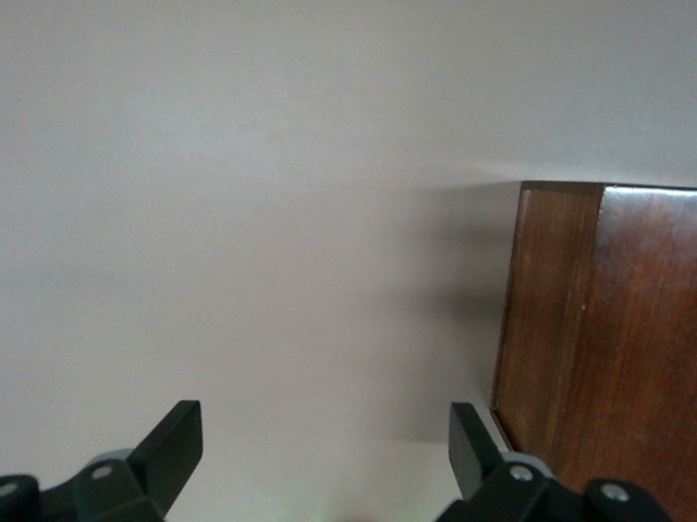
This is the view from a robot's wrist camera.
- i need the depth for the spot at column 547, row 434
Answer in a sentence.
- Along the camera's viewing axis, the spot at column 547, row 434 is 44.4 centimetres out.
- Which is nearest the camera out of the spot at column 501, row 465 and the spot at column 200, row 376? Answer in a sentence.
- Out of the spot at column 501, row 465 and the spot at column 200, row 376, closest to the camera is the spot at column 501, row 465.
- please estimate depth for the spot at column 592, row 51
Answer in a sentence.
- The distance between the camera and the spot at column 592, row 51 comes out to 53.8 centimetres.
